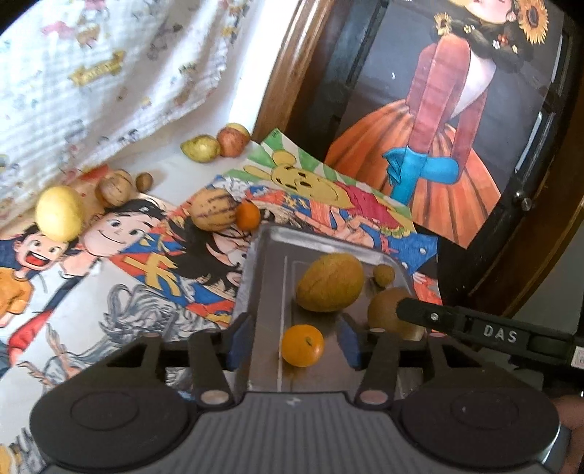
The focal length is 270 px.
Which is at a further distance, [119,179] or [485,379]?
[119,179]

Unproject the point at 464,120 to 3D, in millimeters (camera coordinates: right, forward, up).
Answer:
(506, 617, 397)

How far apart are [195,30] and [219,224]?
0.295 metres

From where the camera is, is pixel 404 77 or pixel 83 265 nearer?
pixel 83 265

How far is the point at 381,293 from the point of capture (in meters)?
0.242

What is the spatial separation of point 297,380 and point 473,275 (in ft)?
3.137

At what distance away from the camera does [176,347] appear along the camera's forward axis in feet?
0.283

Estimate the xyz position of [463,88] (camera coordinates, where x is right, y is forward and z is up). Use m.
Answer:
(0.494, 0.566, 0.484)

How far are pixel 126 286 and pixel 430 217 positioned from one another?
2.828 ft

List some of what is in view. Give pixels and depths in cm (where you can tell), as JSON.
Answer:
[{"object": "small round fruit", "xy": [384, 274], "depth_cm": 30.6}, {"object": "striped fruit", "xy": [215, 214], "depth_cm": 27.2}, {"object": "brown fruit", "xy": [388, 310], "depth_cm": 22.5}, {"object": "metal tray", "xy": [270, 263], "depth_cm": 28.6}, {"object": "dark framed painting", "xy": [456, 127], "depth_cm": 63.7}, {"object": "hanging cloth", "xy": [91, 73]}]

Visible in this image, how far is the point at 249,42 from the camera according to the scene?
1.487 feet

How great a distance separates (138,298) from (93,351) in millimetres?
60

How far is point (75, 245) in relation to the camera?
0.669ft

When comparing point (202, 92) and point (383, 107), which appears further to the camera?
point (383, 107)

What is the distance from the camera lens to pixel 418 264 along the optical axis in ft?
1.203

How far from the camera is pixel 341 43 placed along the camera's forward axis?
1.950 feet

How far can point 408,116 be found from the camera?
0.662 metres

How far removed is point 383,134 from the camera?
71.0 centimetres
